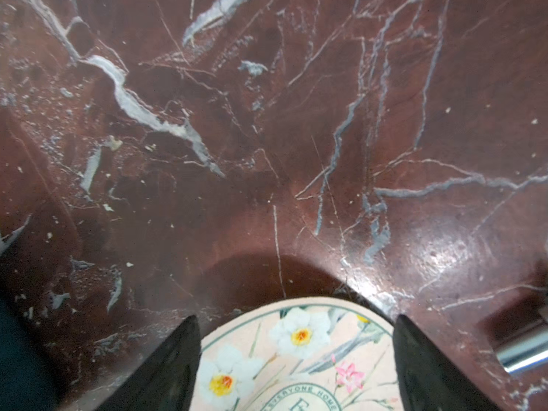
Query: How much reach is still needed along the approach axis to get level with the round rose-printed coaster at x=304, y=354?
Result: 2 centimetres
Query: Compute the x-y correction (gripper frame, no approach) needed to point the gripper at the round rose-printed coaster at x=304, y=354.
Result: 1 centimetre to the right and 5 centimetres down
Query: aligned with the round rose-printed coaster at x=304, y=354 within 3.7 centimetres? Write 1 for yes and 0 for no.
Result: 0
